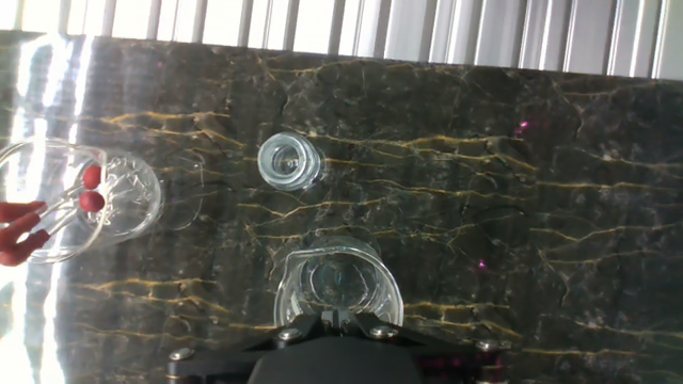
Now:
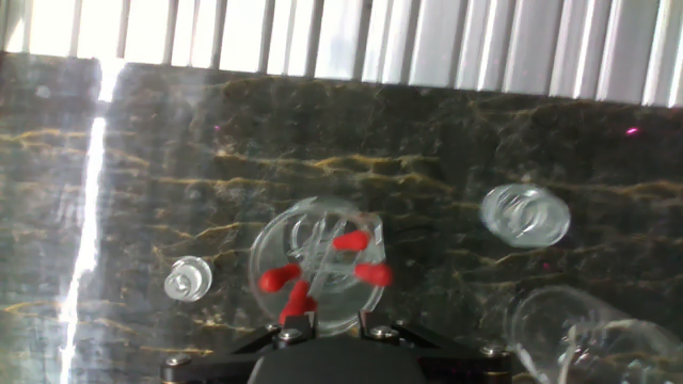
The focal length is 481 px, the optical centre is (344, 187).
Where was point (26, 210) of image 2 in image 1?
out of view
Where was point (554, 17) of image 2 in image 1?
out of view
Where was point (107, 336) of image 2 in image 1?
out of view
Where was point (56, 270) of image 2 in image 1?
out of view
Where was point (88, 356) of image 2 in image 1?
out of view
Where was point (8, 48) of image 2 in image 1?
out of view
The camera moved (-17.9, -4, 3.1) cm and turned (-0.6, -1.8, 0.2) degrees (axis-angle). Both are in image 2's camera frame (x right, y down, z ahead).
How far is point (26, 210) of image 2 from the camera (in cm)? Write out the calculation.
Same point in image 1: out of view, so can't triangulate
Depth by eye ~ 40.1 cm
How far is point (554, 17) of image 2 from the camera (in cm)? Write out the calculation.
Same point in image 1: out of view, so can't triangulate
Depth by eye ~ 39.5 cm
